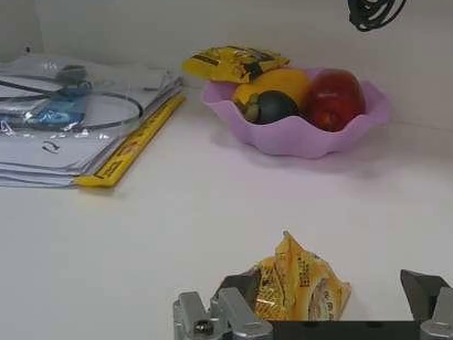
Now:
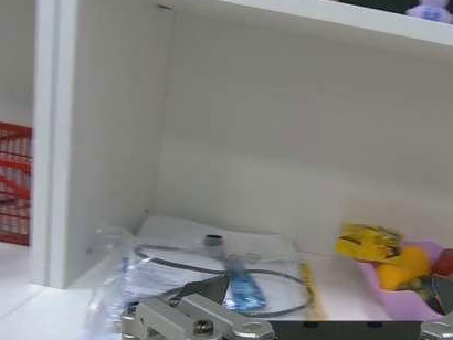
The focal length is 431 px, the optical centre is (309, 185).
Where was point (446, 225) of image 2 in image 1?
[342, 47]
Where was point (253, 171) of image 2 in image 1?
out of view
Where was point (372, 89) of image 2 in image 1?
out of view
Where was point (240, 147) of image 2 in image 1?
out of view
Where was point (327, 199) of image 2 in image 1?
[207, 24]
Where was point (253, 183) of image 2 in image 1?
[131, 13]
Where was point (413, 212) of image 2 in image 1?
[303, 33]
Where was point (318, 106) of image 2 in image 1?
out of view
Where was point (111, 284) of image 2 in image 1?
out of view
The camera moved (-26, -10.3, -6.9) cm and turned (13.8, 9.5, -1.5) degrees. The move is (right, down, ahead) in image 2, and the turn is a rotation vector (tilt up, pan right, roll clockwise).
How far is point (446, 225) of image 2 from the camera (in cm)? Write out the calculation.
Same point in image 1: (342, 47)
Lens distortion: small
Without the rotation = (342, 47) rotated by (-13.8, -9.5, 1.5) degrees = (272, 155)
Parallax in x = 272 - 446 = -174 px
Pixels from centre = 272 - 309 = -37 px
Depth = (focal length × move right - pixels from centre × move ahead) / parallax = (431 × (-26) - (-37) × (-6.9)) / (-174) = (-11206 - 255.3) / (-174) = -11461.3 / (-174) = 65.9 cm
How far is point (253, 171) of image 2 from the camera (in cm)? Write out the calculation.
Same point in image 1: out of view, so can't triangulate
Depth ≈ 65.8 cm
